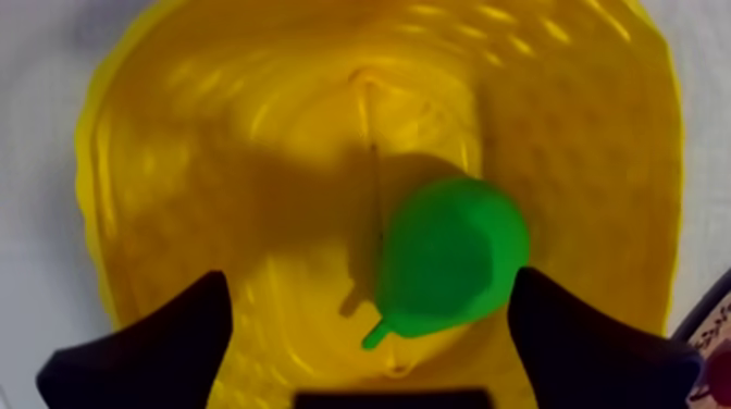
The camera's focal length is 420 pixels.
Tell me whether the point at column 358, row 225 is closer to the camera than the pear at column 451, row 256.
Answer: no
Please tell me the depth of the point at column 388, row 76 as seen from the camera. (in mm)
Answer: 195 millimeters
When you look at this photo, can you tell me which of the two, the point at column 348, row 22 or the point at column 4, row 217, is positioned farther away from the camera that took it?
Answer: the point at column 4, row 217
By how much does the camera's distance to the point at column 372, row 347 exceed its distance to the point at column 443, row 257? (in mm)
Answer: 43 millimeters
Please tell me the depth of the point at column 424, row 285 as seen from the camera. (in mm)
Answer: 185 millimeters
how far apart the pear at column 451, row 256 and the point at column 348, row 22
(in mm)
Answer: 111 millimeters
